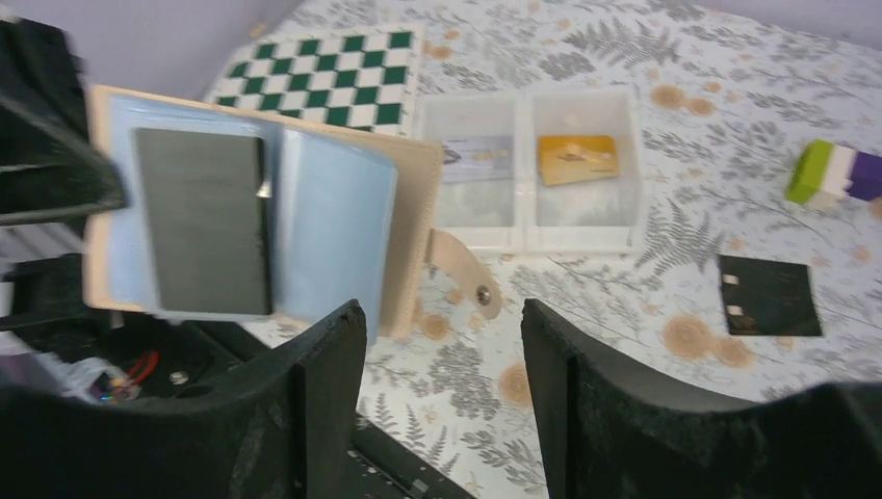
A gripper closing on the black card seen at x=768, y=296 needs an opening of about 3.4 inches.
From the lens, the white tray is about 18.2 inches away.
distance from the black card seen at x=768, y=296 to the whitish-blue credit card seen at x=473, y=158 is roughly 13.7 inches
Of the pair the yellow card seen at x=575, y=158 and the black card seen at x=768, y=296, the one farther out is the yellow card.
